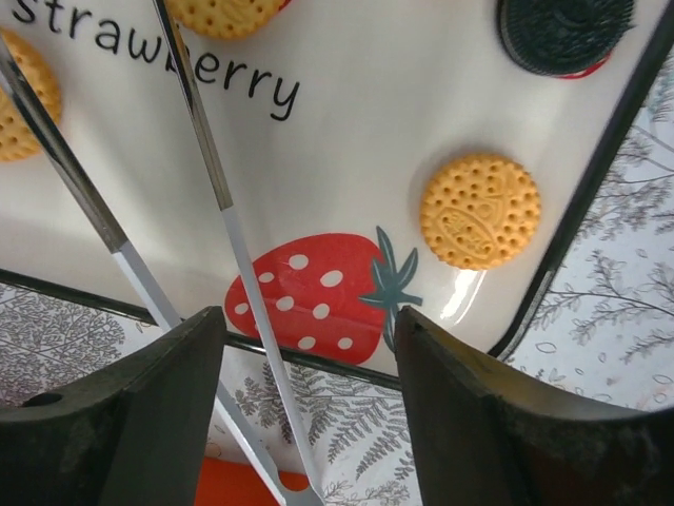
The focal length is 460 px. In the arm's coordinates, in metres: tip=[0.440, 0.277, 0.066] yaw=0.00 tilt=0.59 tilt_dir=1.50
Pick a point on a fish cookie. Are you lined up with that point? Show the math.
Fish cookie: pixel (480, 208)
Spot straight below the gripper: (303, 267)
Error right in the picture ≈ 0.070 m
Error up in the picture ≈ 0.027 m
Picture right, in the arm's axes = (cos(yaw), sin(yaw)) = (cos(0.00), sin(0.00)) = (1.000, 0.000)
Picture up, in the arm's axes = (-sin(yaw), cos(yaw)) = (0.000, 1.000)
Move = error right · picture right + error up · picture up = 0.070 · (1.000, 0.000) + 0.027 · (0.000, 1.000) = (0.070, 0.027) m
New position = tip + move = (0.440, 0.277) + (0.070, 0.027) = (0.510, 0.304) m
Length of the move = √(0.070² + 0.027²) = 0.075 m
Lined up (within 0.02 m)? 0.075 ≥ 0.02, so no
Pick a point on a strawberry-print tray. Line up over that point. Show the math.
Strawberry-print tray: pixel (375, 86)
Spot straight below the gripper: (303, 267)
Error right in the picture ≈ 0.028 m
Error up in the picture ≈ 0.074 m
Picture right, in the arm's axes = (cos(yaw), sin(yaw)) = (cos(0.00), sin(0.00)) = (1.000, 0.000)
Picture up, in the arm's axes = (-sin(yaw), cos(yaw)) = (0.000, 1.000)
Move = error right · picture right + error up · picture up = 0.028 · (1.000, 0.000) + 0.074 · (0.000, 1.000) = (0.028, 0.074) m
New position = tip + move = (0.440, 0.277) + (0.028, 0.074) = (0.468, 0.351) m
Length of the move = √(0.028² + 0.074²) = 0.079 m
Lined up to begin with (within 0.02 m)? 0.079 ≥ 0.02, so no
